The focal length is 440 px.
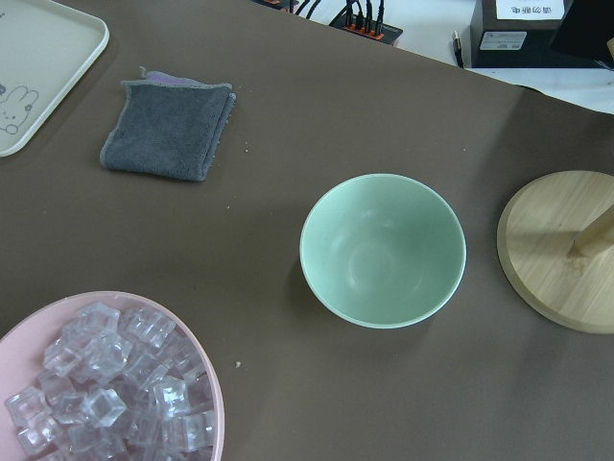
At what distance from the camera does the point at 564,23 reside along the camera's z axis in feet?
1.349

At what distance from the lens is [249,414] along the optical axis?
1.251ft

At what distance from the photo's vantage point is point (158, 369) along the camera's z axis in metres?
0.332

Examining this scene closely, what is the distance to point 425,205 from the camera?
0.384 m

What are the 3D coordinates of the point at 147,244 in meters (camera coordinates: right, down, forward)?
(-0.165, 0.016, 0.456)

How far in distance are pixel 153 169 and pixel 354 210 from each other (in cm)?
22.4

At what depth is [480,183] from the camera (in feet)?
1.427

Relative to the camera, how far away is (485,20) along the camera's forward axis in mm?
552

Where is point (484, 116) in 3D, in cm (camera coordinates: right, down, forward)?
(18.4, -11.7, 46.2)

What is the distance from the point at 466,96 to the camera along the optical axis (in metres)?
0.474

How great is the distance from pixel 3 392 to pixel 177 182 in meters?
0.243

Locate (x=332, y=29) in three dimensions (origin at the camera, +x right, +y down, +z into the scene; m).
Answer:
(0.029, -0.240, 0.533)

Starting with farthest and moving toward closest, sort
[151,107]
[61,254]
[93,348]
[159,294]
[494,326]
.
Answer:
[151,107], [61,254], [159,294], [494,326], [93,348]

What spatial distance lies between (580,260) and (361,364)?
0.210 meters

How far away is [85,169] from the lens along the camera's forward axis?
1.642 feet

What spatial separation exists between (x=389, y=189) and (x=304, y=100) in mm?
170

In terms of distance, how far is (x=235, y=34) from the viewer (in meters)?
0.549

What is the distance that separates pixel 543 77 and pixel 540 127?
18.4 centimetres

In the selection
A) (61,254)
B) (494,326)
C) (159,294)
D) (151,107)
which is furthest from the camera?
(151,107)

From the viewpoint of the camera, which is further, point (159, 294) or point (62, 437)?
point (159, 294)

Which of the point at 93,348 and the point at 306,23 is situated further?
the point at 306,23

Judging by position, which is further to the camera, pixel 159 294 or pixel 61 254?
pixel 61 254

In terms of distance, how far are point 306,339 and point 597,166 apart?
324 millimetres
